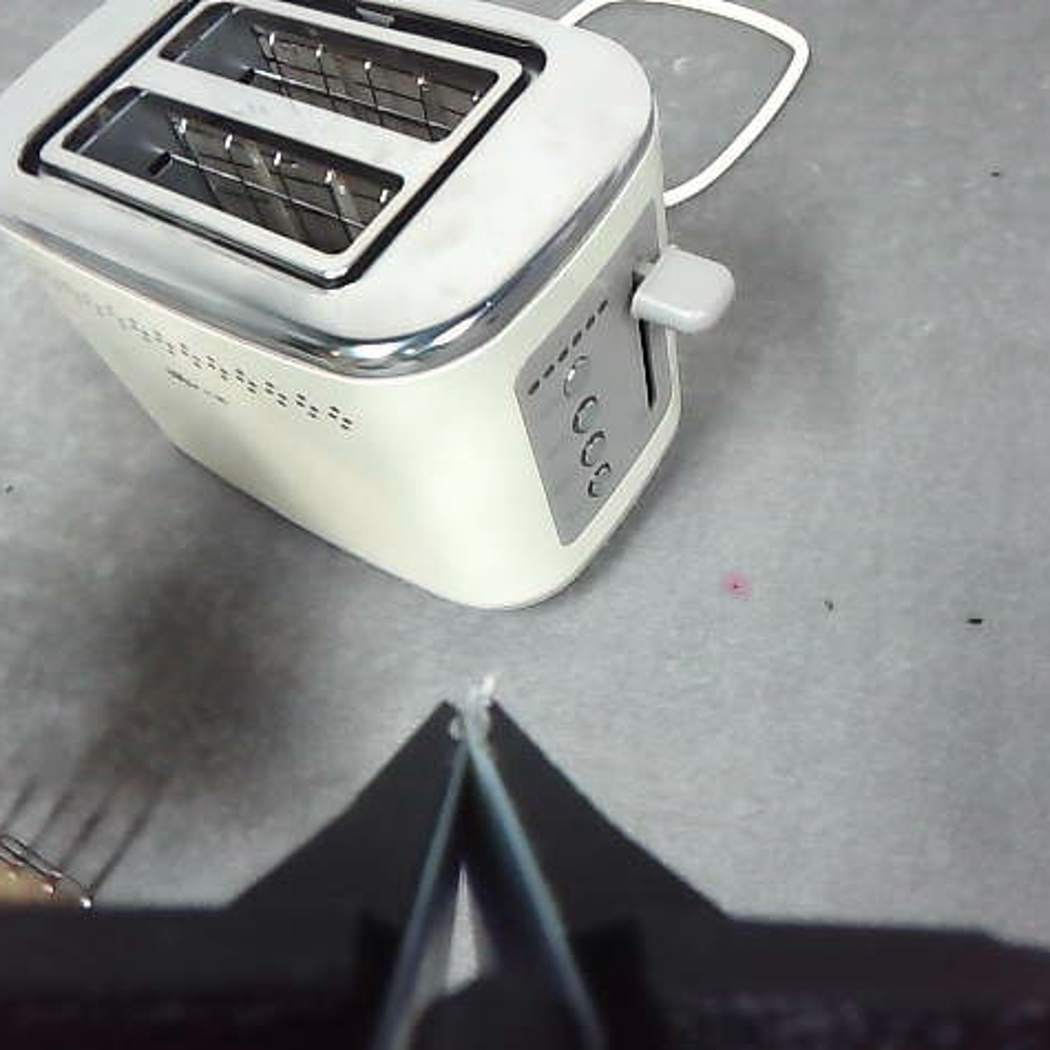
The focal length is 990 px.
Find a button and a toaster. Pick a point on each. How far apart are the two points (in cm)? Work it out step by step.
Button: pixel (586, 414), depth ≈ 34.8 cm
Toaster: pixel (361, 288), depth ≈ 29.3 cm
Difference in the image plane ≈ 7.8 cm
Depth difference = 34.8 - 29.3 = 5.5 cm
Total distance = sqrt(difference in the image plane^2 + depth difference^2) = sqrt(7.8^2 + 5.5^2) = 9.5 cm
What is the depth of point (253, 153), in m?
0.36
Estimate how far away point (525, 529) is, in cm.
36.4
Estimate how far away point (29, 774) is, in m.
0.45
